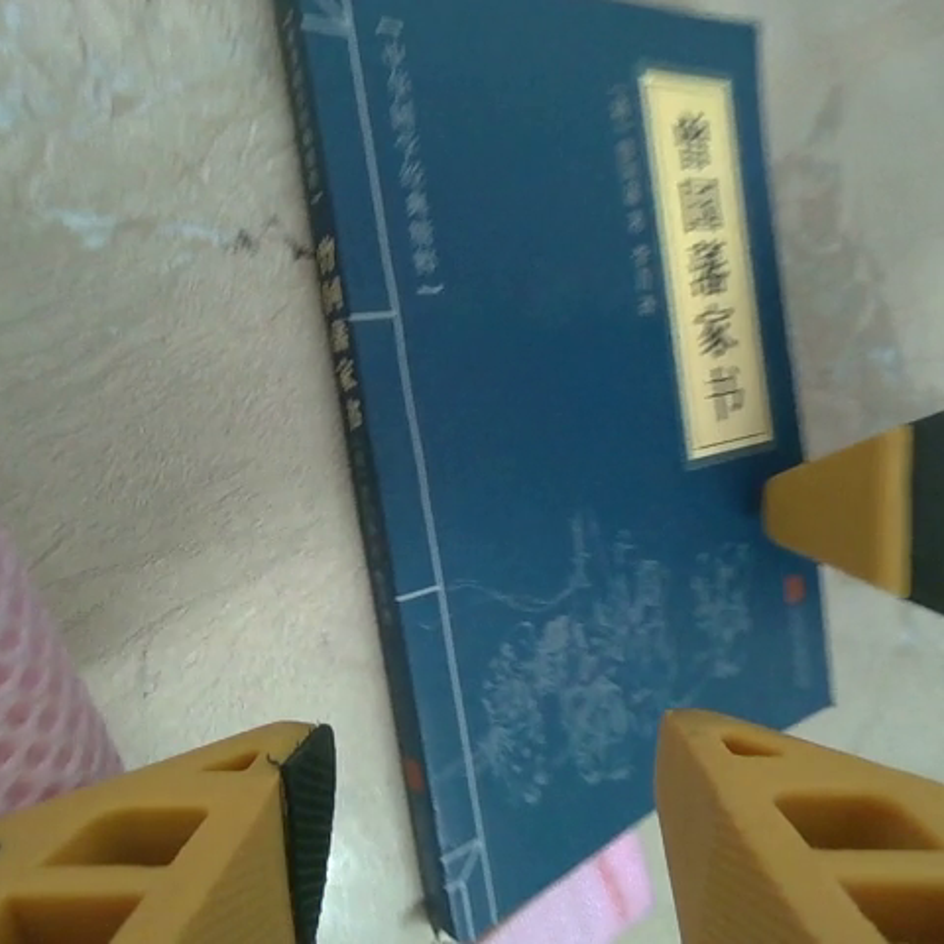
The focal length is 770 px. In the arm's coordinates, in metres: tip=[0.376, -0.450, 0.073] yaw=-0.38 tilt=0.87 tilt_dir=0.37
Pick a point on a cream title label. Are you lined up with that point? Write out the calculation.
Cream title label: pixel (703, 295)
Spot straight below the gripper: (295, 689)
Offset right in the image ~ 0.095 m
Offset up in the image ~ 0.084 m
Image right, in the arm's axes = (cos(yaw), sin(yaw)) = (cos(-0.38), sin(-0.38)) = (0.929, -0.371)
Image up, in the arm's axes = (-sin(yaw), cos(yaw)) = (0.371, 0.929)
Move = offset right * image right + offset up * image up = 0.095 * (0.929, -0.371) + 0.084 * (0.371, 0.929) = (0.119, 0.043) m
Target = tip + move = (0.376, -0.450) + (0.119, 0.043) = (0.495, -0.407) m
Length of the move = sqrt(0.119**2 + 0.043**2) = 0.127 m
Lined up (within 0.02 m)? 0.127 >= 0.02, so no
